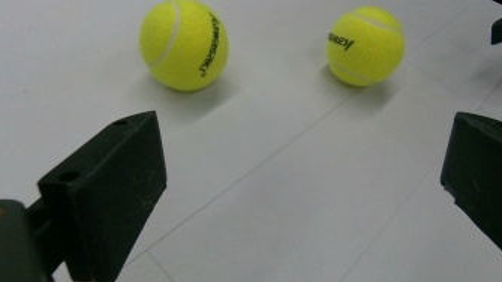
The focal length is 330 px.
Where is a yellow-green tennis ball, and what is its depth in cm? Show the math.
Position in the image: (183, 30)
Endpoints: (147, 62), (222, 25)
Span in pixels = sqrt((222 - 147)**2 + (62 - 25)**2) = 84 px
Actual span ~ 6.0 cm
Depth = focal length * actual span / span in pixels = 330 * 6.0 / 84 = 23.6 cm
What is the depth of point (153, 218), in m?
0.196
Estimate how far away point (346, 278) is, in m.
0.194
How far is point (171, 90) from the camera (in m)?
0.262
